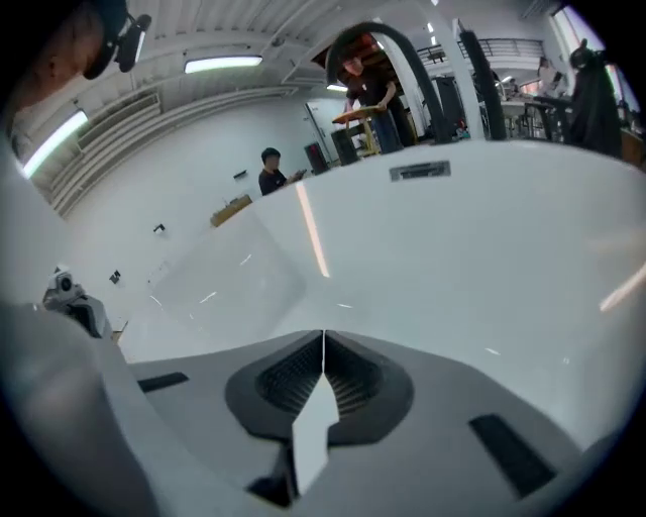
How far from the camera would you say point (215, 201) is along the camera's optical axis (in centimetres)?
217.4

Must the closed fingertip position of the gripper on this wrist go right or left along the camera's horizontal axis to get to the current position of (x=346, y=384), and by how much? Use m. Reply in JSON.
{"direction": "right", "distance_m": 0.021}

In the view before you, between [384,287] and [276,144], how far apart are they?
11.632 ft

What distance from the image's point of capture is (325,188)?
1.156 ft

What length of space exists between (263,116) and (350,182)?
370.1 centimetres

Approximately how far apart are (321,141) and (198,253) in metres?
4.185

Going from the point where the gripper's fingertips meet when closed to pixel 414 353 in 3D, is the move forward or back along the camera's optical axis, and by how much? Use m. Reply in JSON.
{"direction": "back", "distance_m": 0.037}

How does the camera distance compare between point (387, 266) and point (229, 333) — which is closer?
point (387, 266)

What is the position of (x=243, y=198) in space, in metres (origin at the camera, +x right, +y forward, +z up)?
(-1.080, 1.889, 0.779)

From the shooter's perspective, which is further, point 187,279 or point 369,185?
point 187,279

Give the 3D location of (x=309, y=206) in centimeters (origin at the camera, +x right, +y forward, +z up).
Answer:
(-3.9, 42.5, 14.0)

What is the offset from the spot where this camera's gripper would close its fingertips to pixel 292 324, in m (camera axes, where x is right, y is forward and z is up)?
(-0.120, 0.490, -0.233)

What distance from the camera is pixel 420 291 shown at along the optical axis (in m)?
0.328

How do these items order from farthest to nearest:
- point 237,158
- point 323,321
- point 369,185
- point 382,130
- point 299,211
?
point 237,158
point 323,321
point 299,211
point 369,185
point 382,130

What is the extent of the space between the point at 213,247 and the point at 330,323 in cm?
55.9

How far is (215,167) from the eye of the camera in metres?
2.072

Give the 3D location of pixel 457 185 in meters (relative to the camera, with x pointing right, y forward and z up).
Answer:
(0.205, 0.177, 0.107)

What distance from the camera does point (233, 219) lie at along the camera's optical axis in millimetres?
614

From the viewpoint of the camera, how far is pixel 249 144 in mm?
2393

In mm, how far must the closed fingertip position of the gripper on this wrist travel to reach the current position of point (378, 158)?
280

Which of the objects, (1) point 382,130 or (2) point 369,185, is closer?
(1) point 382,130

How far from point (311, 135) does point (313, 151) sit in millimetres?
4013

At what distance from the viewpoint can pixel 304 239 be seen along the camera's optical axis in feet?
1.756

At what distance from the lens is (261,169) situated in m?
2.643

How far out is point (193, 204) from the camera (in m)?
1.937

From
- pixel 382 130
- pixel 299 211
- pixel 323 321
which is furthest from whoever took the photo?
pixel 323 321

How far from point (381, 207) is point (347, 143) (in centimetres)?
15.8
